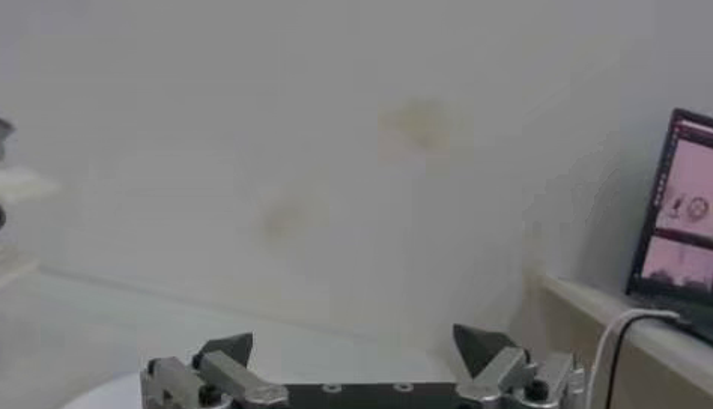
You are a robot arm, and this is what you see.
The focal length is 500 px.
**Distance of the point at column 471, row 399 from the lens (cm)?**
approximately 15.4 centimetres

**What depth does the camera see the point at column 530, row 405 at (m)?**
approximately 0.153 metres

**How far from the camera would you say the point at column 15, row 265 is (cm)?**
approximately 33.7 centimetres

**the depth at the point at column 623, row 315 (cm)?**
approximately 56.4 centimetres

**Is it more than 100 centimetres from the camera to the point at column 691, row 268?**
nope

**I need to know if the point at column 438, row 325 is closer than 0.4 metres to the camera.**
nope

